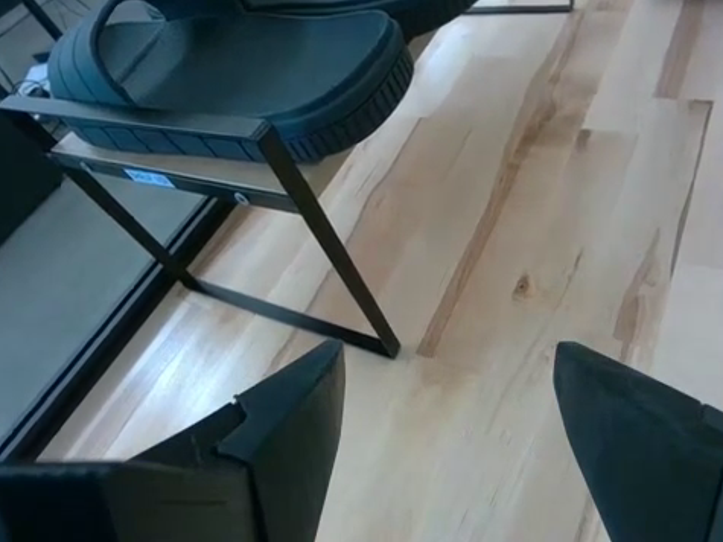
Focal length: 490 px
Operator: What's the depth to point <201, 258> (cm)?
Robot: 43.0 centimeters or so.
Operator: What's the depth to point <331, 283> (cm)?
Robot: 36.4 centimeters or so.
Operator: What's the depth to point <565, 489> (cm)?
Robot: 23.2 centimeters or so.
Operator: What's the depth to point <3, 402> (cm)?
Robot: 167.8 centimeters or so.
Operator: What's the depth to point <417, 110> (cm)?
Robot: 46.0 centimeters or so.
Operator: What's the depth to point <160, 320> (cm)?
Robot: 40.2 centimeters or so.
